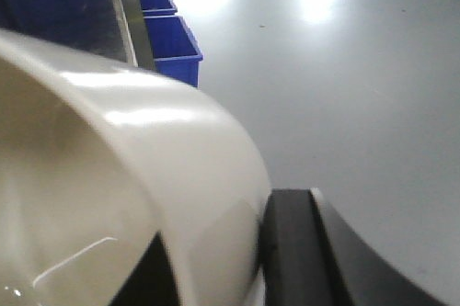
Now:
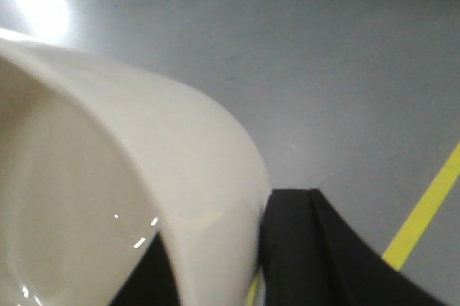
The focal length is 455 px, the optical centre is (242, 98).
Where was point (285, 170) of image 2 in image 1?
[415, 225]
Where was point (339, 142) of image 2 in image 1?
out of view
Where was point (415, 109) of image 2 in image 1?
out of view
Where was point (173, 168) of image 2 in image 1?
moved
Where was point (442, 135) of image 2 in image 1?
out of view
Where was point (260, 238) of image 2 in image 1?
on the gripper
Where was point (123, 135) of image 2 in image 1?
moved
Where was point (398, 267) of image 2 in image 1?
out of view
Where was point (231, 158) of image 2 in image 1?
moved
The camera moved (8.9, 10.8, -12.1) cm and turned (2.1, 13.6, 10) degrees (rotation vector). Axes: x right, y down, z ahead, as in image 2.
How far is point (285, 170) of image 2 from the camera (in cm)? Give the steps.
Same point in image 1: (415, 225)
Lens distortion: small
Corrected for the turn = (415, 225) rotated by (-2.1, -13.6, -10) degrees = (320, 213)
Parallax in y = 213 − 170 = 43 px
Pixels from centre = 213 − 98 = 115 px
Depth = (focal length × move down − pixels from centre × move ahead) ÷ parallax = (455 × 10.8 − 115 × (-12.1)) ÷ 43 = (4914 − (-1391.5)) ÷ 43 = 6305.5 ÷ 43 = 146.6 cm
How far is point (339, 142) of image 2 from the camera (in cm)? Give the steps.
Same point in image 1: out of view, so can't triangulate
Estimated depth ≈ 155.6 cm
